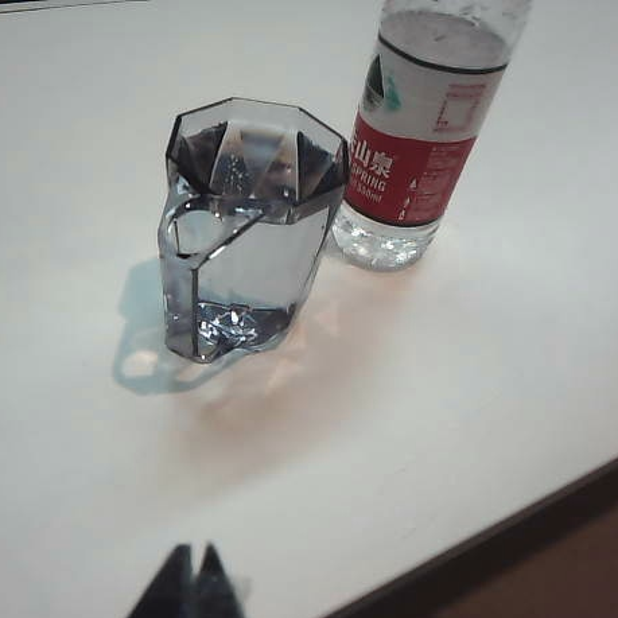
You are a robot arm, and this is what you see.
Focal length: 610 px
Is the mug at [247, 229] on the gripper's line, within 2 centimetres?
Yep
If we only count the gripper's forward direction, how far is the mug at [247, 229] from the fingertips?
17.1 centimetres
